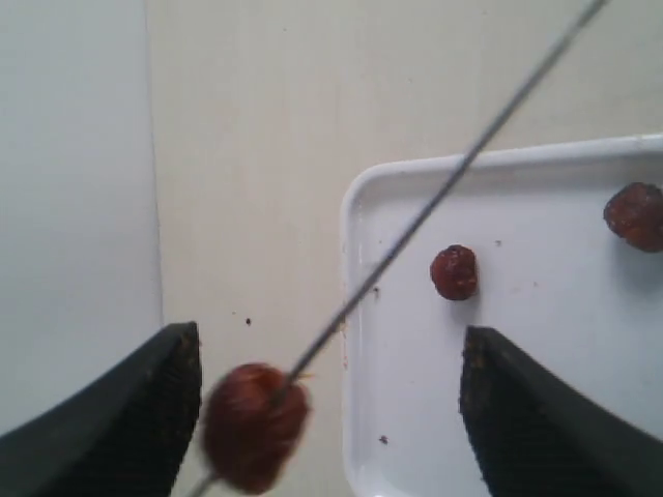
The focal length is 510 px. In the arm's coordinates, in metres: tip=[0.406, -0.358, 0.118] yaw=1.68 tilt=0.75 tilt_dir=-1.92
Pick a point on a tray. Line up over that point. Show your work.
Tray: pixel (567, 290)
Going straight down, the gripper lands at: (535, 284)
Offset right in the picture ≈ 0.014 m
Offset up in the picture ≈ -0.002 m
Picture right, in the arm's axes = (cos(yaw), sin(yaw)) = (cos(1.68), sin(1.68)) = (-0.109, 0.994)
Picture up, in the arm's axes = (-sin(yaw), cos(yaw)) = (-0.994, -0.109)
Move = offset right · picture right + offset up · picture up = 0.014 · (-0.109, 0.994) + (-0.002) · (-0.994, -0.109) = (0.000, 0.014) m
Target = tip + move = (0.406, -0.358) + (0.000, 0.014) = (0.406, -0.344) m
Length of the move = √(0.000² + 0.014²) = 0.014 m
Already lined up (within 0.02 m)? 0.014 < 0.02, so yes
